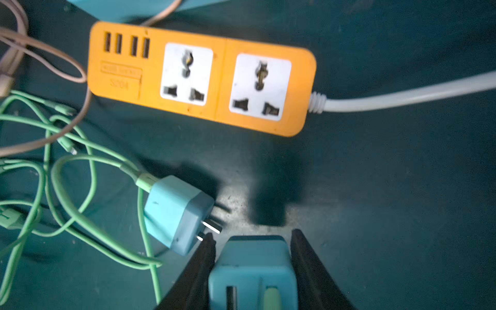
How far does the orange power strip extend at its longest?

0.162 m

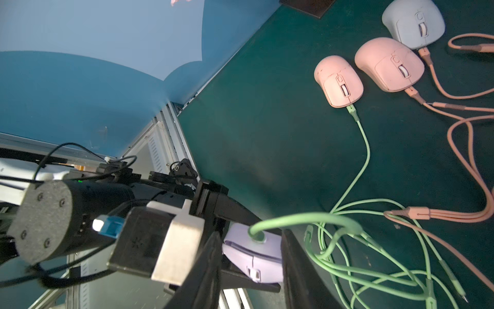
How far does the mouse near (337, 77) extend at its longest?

0.097 m

